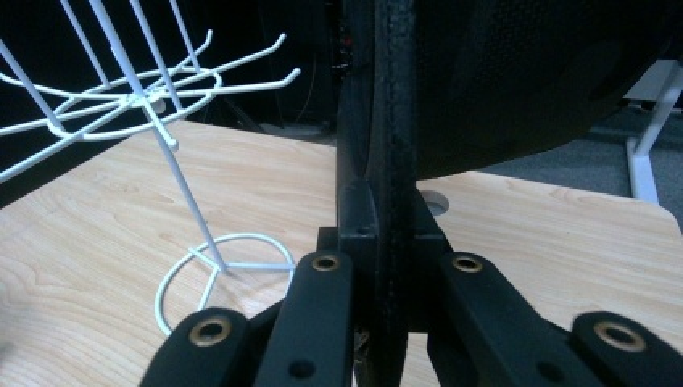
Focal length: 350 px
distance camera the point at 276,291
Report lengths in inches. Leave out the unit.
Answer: 13.4
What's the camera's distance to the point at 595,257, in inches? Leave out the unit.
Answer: 13.5
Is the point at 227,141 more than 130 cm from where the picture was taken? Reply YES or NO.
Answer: NO
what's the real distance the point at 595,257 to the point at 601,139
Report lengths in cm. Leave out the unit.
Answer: 162.9
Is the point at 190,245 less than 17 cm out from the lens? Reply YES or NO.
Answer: NO
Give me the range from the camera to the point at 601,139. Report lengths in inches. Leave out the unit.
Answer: 63.7
